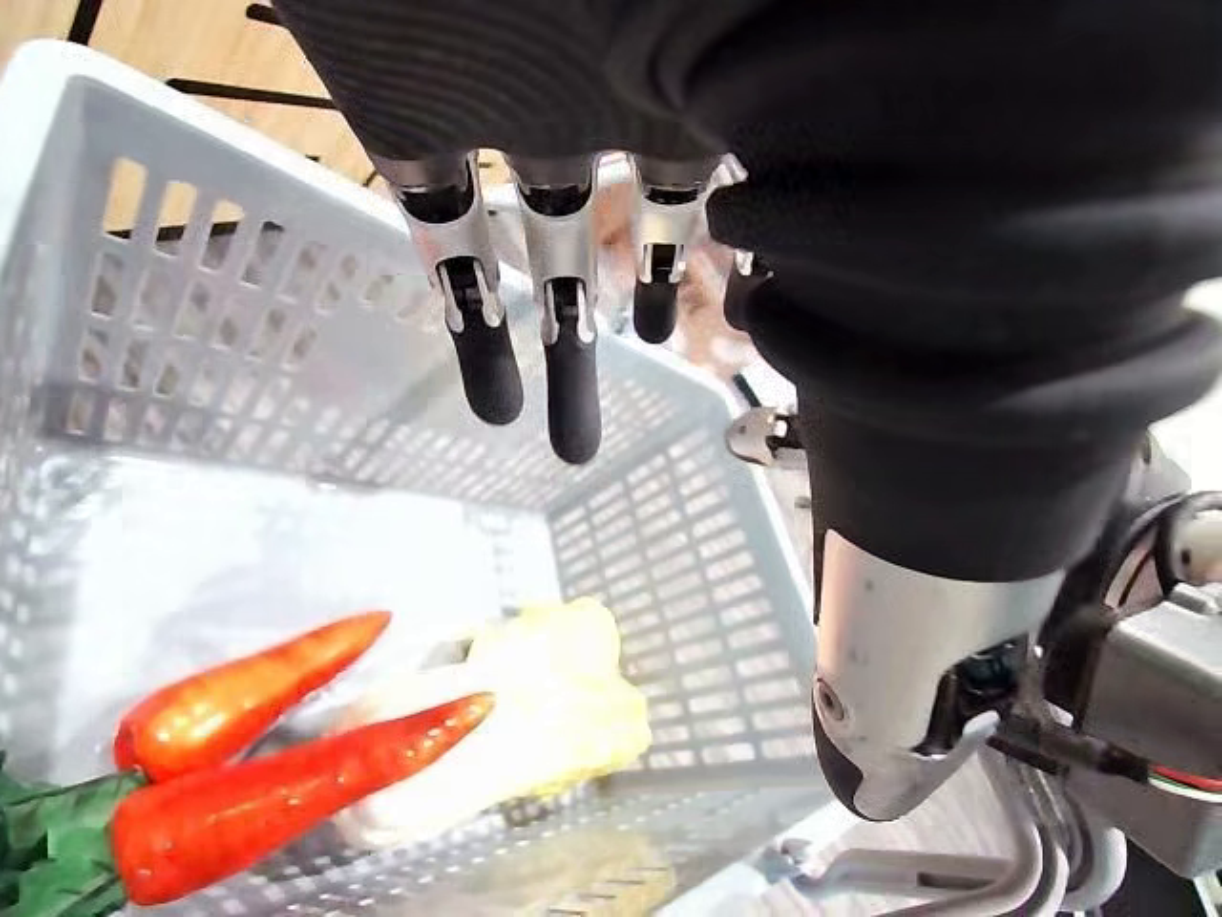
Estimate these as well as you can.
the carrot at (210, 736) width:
3.2 cm.
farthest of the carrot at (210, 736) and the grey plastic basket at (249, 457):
The grey plastic basket.
